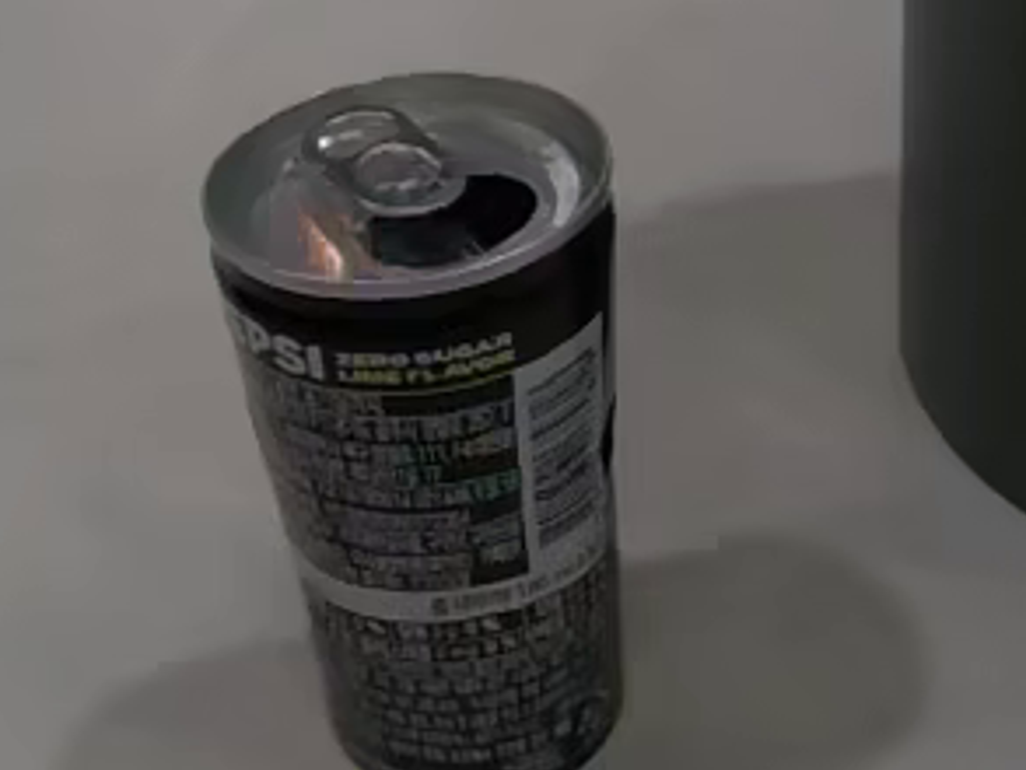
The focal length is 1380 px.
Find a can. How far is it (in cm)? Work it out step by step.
Position in the image: (421, 456)
Endpoints: (261, 445), (611, 439)
Apparent size = √((611 − 261)² + (445 − 439)²) = 350 px
Physical size ≈ 4.8 cm
Depth = focal length × physical size / apparent size = 1380 × 4.8 / 350 = 18.9 cm
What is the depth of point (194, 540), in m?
0.279
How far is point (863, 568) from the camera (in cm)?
25.4
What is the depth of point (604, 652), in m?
0.216
